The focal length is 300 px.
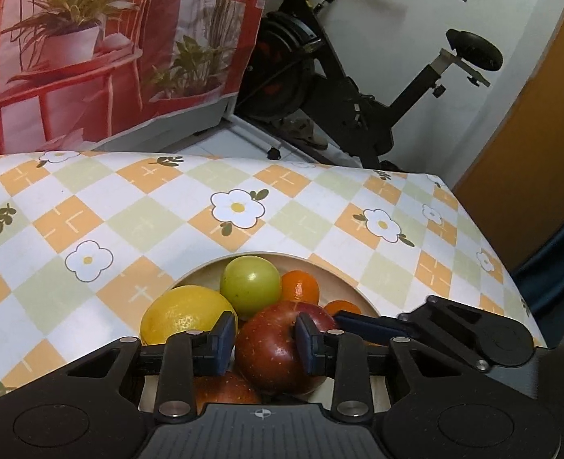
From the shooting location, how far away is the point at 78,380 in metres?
0.06

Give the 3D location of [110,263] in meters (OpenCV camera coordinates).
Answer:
(-0.143, 0.027, 0.223)

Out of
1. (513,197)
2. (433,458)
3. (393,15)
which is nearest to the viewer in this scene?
(433,458)

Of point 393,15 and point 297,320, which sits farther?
point 393,15

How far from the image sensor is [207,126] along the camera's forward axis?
1180mm

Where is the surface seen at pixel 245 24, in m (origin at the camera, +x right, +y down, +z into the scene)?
(-0.118, -0.736, 0.900)

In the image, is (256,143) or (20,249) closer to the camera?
(20,249)

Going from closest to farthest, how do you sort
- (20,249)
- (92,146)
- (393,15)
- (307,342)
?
1. (307,342)
2. (20,249)
3. (92,146)
4. (393,15)

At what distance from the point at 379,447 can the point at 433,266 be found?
0.34 m

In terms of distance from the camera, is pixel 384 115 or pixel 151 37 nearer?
pixel 151 37

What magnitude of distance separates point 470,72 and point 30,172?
3.810ft

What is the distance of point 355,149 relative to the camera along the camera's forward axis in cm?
116.6

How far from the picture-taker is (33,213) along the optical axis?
22.3cm

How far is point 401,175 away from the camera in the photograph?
0.49 metres

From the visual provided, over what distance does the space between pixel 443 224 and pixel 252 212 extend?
30.2 cm

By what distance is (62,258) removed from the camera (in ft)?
0.68

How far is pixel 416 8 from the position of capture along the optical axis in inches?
36.30

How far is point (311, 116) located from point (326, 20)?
513 millimetres

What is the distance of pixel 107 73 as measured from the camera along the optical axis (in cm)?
60.4

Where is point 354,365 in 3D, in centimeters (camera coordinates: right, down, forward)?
(2.1, 3.9, 8.0)

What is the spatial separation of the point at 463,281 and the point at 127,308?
1.276ft

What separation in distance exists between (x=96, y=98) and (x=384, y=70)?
1.13 m

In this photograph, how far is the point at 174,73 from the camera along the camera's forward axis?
2.676ft
